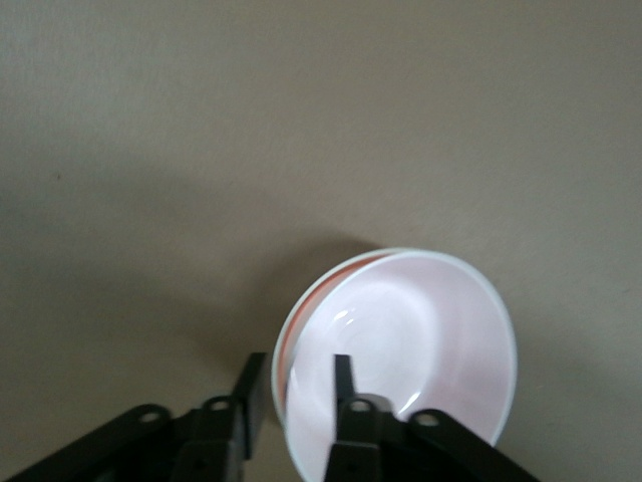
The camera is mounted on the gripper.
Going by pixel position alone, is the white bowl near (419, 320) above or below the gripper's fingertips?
Above.
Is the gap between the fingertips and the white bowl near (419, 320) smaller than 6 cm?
Nope.
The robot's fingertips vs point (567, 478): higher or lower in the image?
Higher.
